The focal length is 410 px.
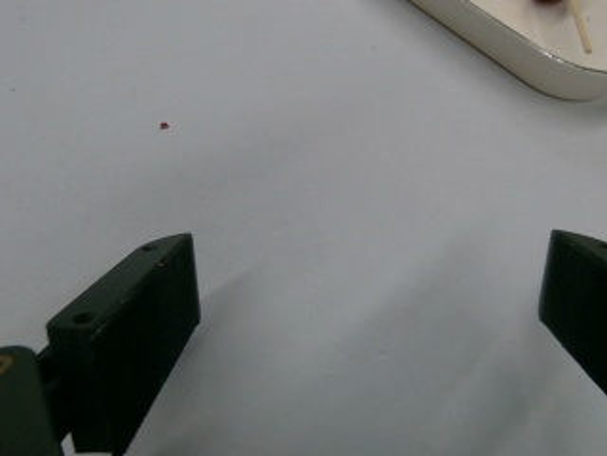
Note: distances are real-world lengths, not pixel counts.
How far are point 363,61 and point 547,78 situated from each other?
7.1 cm

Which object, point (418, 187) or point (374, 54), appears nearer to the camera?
point (418, 187)

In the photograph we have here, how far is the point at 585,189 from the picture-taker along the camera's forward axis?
5.33 inches

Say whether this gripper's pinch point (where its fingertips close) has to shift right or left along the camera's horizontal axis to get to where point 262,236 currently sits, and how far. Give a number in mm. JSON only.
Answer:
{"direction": "left", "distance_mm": 28}

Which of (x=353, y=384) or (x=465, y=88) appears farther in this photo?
(x=465, y=88)

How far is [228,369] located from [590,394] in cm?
9.3

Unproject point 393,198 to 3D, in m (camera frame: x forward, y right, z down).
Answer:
(0.131, 0.029, -0.009)

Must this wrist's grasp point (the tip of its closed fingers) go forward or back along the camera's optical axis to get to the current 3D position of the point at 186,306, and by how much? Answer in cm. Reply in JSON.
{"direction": "back", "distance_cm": 2.5}

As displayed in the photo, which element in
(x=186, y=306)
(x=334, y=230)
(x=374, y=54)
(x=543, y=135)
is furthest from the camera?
(x=374, y=54)

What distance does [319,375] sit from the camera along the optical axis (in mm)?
103

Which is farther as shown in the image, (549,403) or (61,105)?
(61,105)

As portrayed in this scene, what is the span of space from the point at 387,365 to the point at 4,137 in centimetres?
14.1

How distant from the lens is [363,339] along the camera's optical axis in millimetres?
108

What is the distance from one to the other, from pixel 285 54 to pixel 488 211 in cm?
10.0

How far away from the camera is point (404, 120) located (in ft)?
0.489

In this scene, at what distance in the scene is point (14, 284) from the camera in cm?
11.4

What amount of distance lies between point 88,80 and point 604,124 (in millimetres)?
195

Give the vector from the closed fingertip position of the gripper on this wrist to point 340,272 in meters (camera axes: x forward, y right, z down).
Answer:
(0.005, -0.005, 0.005)

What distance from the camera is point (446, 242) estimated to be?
0.405ft

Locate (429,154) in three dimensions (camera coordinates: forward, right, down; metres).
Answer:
(0.141, 0.044, -0.025)

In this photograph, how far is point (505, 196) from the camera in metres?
0.133

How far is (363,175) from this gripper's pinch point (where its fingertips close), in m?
0.034

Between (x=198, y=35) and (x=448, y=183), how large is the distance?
0.384 ft

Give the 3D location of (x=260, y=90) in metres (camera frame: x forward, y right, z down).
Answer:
(0.155, -0.016, -0.051)

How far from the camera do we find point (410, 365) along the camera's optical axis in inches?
4.12

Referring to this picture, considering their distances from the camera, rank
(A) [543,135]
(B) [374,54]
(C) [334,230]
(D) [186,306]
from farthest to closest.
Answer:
(B) [374,54], (A) [543,135], (C) [334,230], (D) [186,306]

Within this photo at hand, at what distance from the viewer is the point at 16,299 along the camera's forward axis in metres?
0.112
